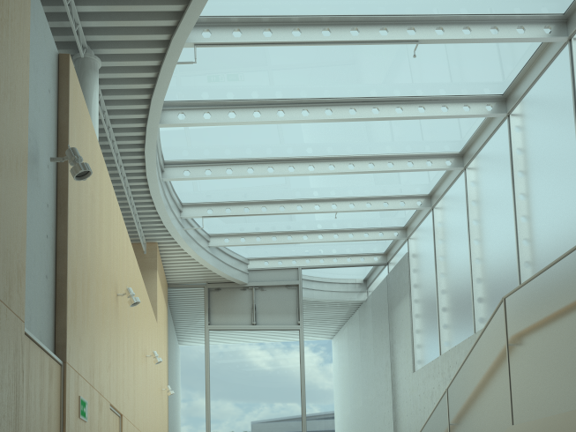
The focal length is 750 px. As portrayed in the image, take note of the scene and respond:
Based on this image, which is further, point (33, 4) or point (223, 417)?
point (223, 417)

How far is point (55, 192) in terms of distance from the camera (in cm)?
501

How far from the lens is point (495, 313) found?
594 cm

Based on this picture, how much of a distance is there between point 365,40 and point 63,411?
5.23 meters

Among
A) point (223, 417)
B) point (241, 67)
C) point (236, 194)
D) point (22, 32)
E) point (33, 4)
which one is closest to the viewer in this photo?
point (22, 32)

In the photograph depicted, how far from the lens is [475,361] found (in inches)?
249

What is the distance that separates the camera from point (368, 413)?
15.3 metres

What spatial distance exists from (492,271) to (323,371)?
6.15 m

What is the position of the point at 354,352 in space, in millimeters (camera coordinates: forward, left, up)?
(15776, -1403, -2856)

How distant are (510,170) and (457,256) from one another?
225cm

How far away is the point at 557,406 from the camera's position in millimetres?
4730

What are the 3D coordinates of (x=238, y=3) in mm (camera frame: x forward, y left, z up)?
(7929, 460, 1957)

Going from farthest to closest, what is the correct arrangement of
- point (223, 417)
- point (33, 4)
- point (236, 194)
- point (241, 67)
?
point (223, 417)
point (236, 194)
point (241, 67)
point (33, 4)

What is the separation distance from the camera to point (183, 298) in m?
15.8

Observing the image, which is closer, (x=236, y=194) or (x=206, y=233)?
(x=236, y=194)

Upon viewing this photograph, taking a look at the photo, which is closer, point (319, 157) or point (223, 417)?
point (319, 157)

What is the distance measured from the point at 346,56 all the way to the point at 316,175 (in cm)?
280

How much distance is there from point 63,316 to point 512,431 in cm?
329

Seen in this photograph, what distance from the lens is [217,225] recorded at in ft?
46.1

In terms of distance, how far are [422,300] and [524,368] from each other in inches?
334

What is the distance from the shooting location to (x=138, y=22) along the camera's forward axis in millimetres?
7194

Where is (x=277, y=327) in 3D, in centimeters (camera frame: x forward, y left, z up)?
(1577, 23, -232)

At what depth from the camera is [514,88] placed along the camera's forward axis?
9975 mm
